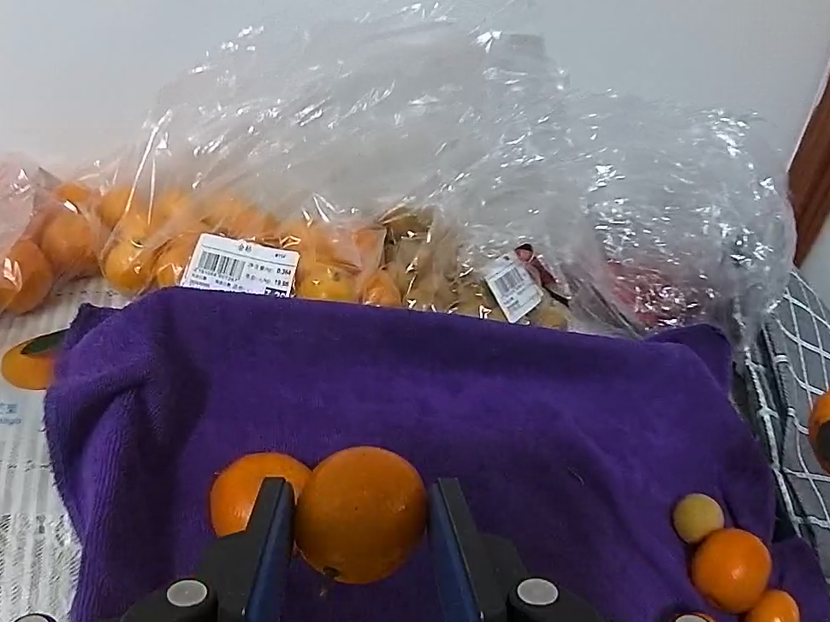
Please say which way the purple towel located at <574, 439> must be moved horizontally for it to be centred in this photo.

left

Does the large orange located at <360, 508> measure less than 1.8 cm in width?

no

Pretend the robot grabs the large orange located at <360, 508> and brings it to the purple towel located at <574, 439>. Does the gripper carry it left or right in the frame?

right

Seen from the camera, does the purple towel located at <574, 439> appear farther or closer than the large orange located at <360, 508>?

farther

